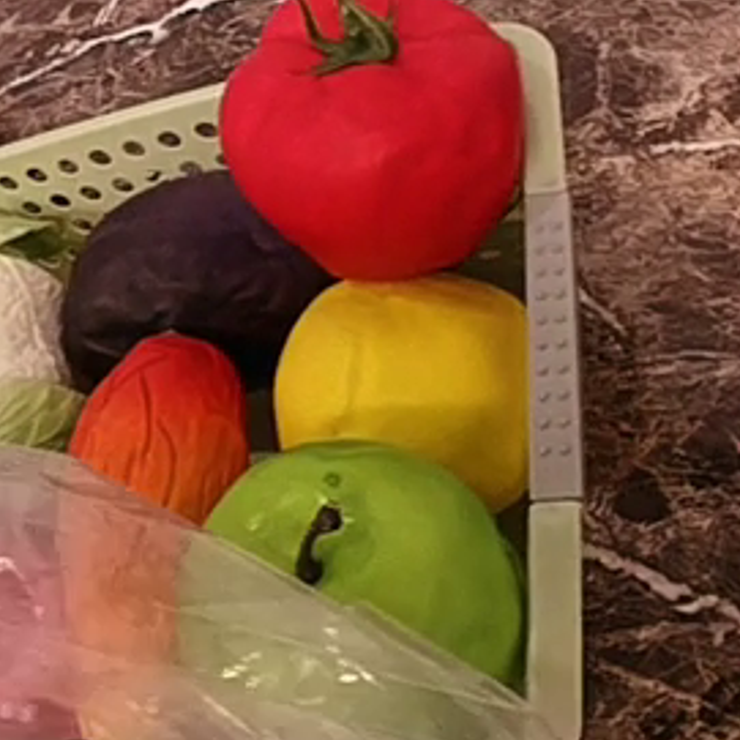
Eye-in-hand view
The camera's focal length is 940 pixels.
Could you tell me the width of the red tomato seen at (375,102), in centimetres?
It measures about 7 cm.
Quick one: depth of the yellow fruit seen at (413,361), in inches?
Maybe 9 in.
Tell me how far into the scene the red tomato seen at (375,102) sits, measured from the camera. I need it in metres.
Its depth is about 0.20 m.
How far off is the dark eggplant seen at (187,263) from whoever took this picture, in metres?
It's about 0.26 m away.
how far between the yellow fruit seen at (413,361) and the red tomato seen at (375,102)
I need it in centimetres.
Best guess: 6 cm.
